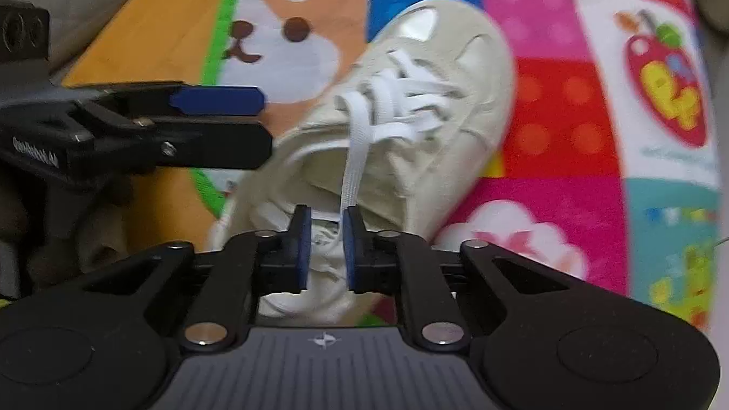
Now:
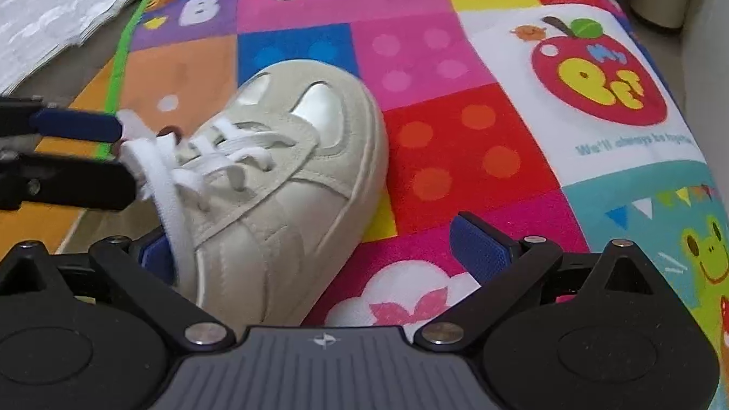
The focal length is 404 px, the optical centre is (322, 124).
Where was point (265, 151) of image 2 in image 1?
[445, 102]
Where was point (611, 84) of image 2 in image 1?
[676, 99]
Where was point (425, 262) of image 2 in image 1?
[518, 206]
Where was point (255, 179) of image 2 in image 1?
[440, 126]
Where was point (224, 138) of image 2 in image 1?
[405, 75]
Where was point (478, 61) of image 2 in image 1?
[584, 36]
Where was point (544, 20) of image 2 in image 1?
[640, 13]
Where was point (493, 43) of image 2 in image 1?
[598, 23]
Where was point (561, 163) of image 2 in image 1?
[628, 156]
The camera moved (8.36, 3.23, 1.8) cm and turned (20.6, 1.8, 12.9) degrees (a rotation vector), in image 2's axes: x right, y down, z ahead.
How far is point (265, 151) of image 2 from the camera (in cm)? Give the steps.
In image 1: (445, 102)
Lens distortion: small
Without the rotation = (445, 102) rotated by (-20.6, -1.8, -12.9) degrees = (444, 222)
Shift in x = 444 - 265 = 179 px
Pixels from centre = 444 - 322 = 122 px
Depth = (focal length × move right - pixels from centre × move ahead) / shift = (404 × 8.36 - 122 × 1.8) / 179 = (3377.44 - 219.6) / 179 = 3157.84 / 179 = 17.6 cm
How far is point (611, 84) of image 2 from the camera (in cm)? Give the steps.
In image 1: (676, 99)
Lens distortion: too large to triangulate
Depth by eye ≈ 24.6 cm
